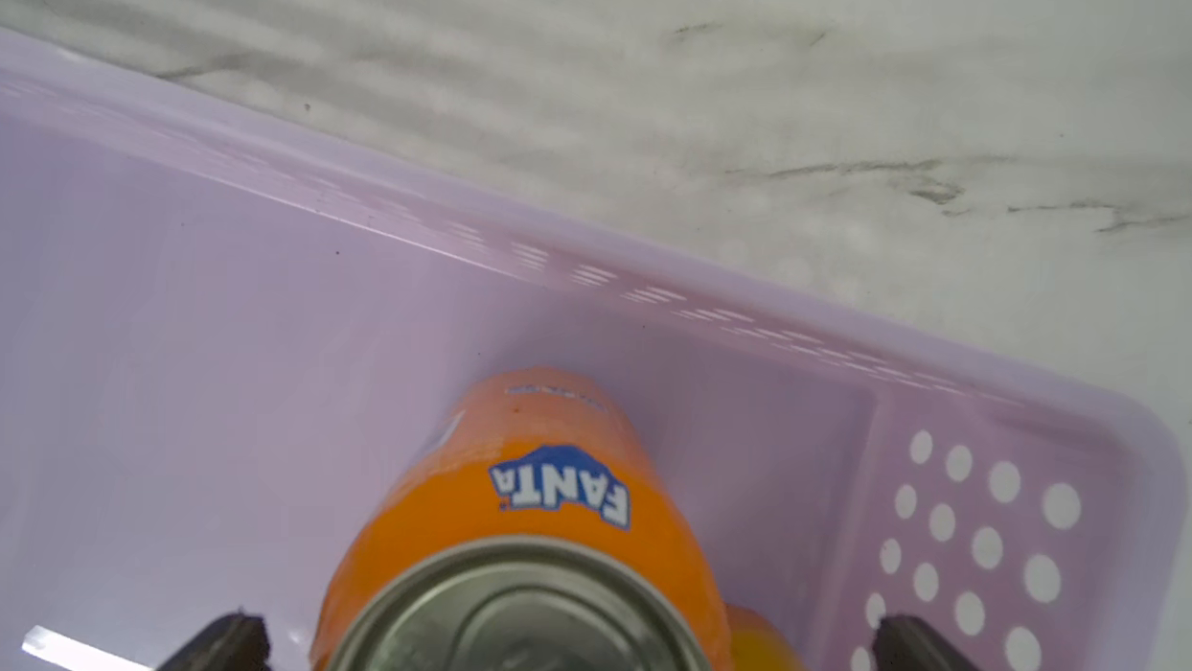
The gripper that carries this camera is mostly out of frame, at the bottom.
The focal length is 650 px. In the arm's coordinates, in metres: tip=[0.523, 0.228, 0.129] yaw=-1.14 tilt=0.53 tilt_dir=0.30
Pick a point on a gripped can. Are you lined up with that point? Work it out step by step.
Gripped can: pixel (521, 636)
Going straight down, the gripper lands at: (577, 651)
Gap right in the picture ≈ -0.009 m
Gap up in the picture ≈ 0.007 m
Picture right, in the arm's axes = (cos(yaw), sin(yaw)) = (cos(-1.14), sin(-1.14)) = (0.418, -0.909)
Picture up, in the arm's axes = (-sin(yaw), cos(yaw)) = (0.909, 0.418)
Move = gap right × picture right + gap up × picture up = -0.009 × (0.418, -0.909) + 0.007 × (0.909, 0.418) = (0.003, 0.011) m
New position = tip + move = (0.523, 0.228) + (0.003, 0.011) = (0.526, 0.239) m
Length of the move = √(0.003² + 0.011²) = 0.011 m
Lined up (within 0.02 m)? 0.011 < 0.02, so yes
